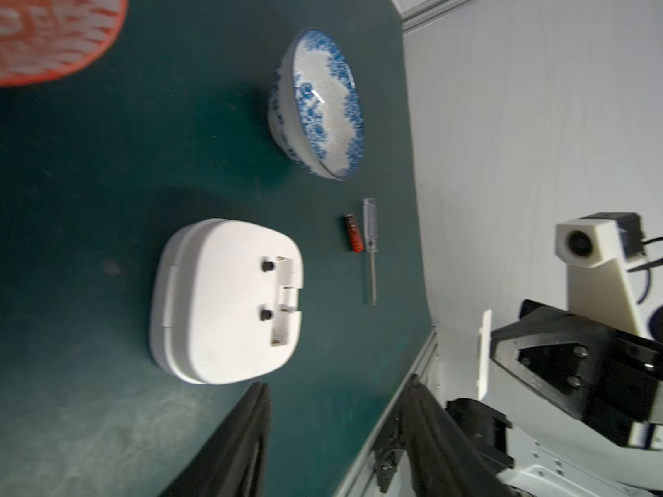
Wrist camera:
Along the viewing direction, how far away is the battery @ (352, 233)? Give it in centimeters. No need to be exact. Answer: Close to 35 cm.
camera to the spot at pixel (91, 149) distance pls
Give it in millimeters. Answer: Approximately 138 mm.
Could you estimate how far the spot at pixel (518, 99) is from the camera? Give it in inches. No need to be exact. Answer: Roughly 22 in from the viewpoint.
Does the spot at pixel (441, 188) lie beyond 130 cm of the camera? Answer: no
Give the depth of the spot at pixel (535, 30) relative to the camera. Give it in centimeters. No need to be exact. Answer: Around 54 cm.
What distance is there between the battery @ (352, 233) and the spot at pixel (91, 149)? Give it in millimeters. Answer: Just about 257 mm.
